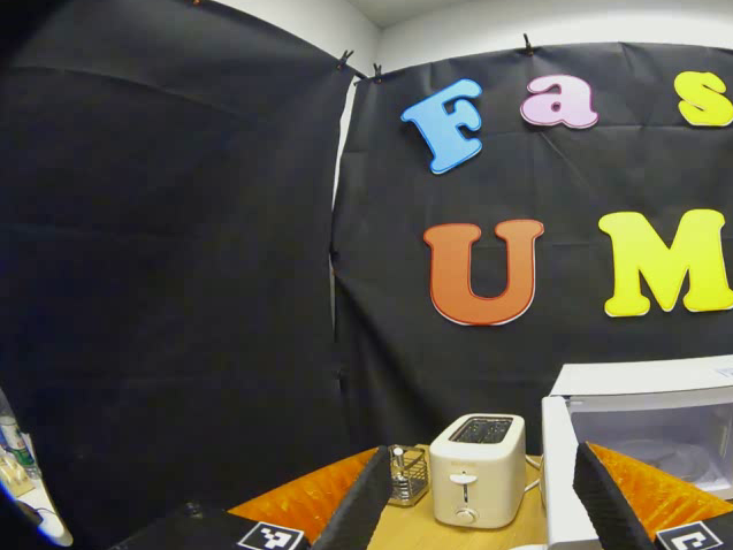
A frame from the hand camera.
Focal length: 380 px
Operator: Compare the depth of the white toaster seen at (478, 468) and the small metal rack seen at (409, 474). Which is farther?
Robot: The small metal rack
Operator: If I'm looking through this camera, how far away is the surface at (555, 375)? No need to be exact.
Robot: About 765 mm
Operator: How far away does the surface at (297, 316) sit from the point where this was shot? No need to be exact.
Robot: About 959 mm
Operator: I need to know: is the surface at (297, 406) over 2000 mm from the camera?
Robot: Nope
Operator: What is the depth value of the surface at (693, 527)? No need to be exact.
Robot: About 41 mm
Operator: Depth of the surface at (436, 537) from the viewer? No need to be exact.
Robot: About 402 mm
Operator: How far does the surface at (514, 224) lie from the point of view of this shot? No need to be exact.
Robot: About 882 mm
